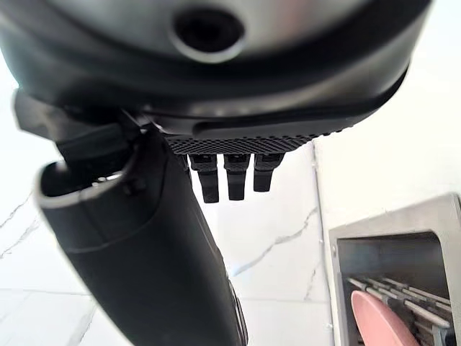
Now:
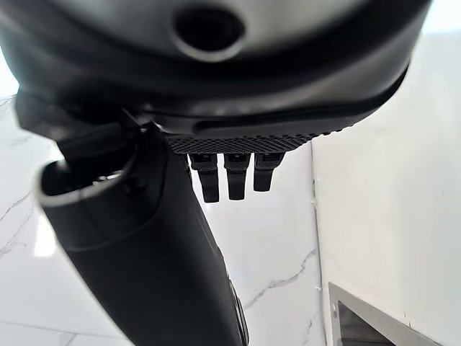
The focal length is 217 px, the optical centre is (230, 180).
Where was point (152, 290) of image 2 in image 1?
on the gripper
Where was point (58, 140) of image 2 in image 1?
on the gripper
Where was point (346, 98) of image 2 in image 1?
on the gripper
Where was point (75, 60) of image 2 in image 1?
on the gripper
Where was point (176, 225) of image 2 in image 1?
on the gripper
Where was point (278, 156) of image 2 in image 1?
on the gripper
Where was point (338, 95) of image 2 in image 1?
on the gripper
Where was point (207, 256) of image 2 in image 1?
on the gripper
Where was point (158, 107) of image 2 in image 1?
on the gripper
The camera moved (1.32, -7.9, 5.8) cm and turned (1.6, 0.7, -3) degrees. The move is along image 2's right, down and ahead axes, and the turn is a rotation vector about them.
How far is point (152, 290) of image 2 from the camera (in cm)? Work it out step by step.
In image 1: it moves with the camera, so can't triangulate
Estimated depth ≈ 6.2 cm
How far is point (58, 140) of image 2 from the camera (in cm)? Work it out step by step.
In image 1: it moves with the camera, so can't triangulate
Estimated depth ≈ 5.1 cm
